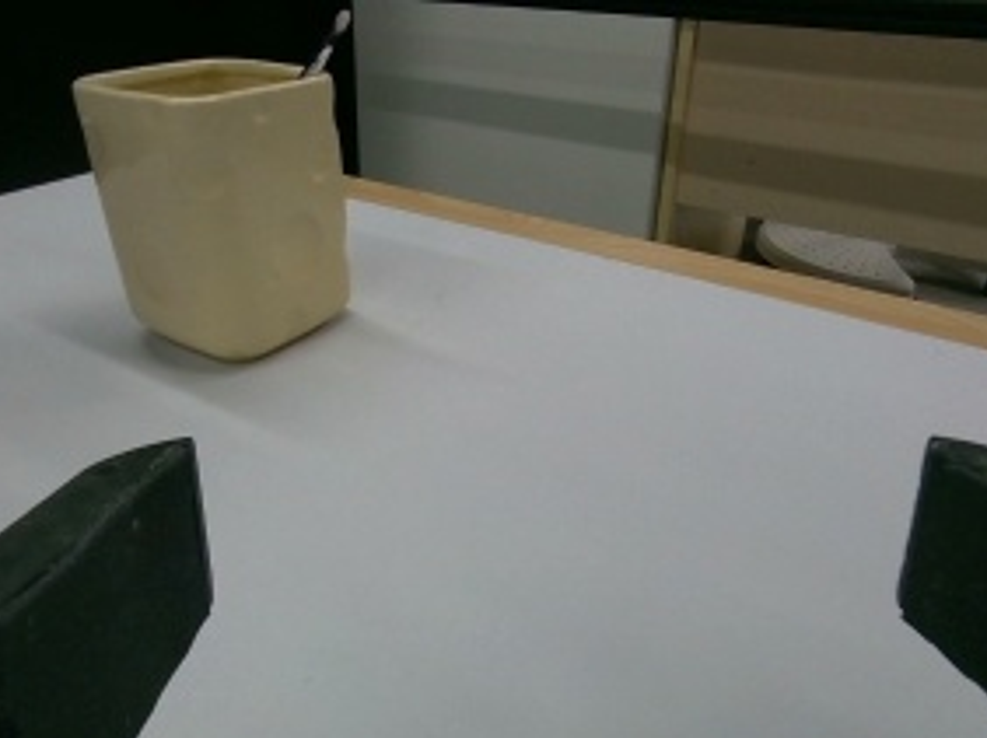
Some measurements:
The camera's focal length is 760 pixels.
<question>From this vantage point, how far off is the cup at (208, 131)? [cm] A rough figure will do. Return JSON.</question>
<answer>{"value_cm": 27}</answer>
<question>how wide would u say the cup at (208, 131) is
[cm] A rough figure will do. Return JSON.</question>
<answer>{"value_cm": 10}</answer>
